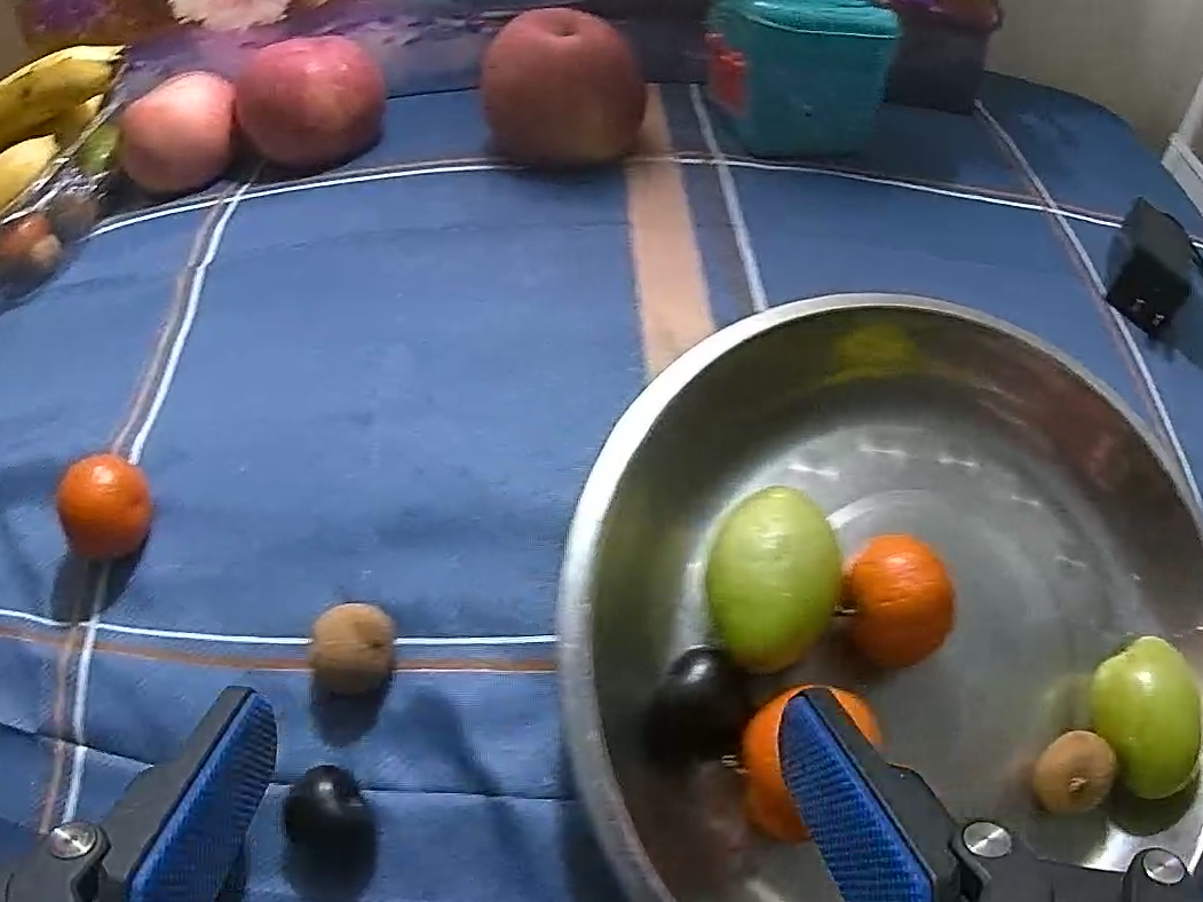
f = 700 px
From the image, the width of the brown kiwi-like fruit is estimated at 24 mm.
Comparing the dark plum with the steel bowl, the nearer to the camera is the dark plum.
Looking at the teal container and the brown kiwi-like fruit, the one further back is the teal container.
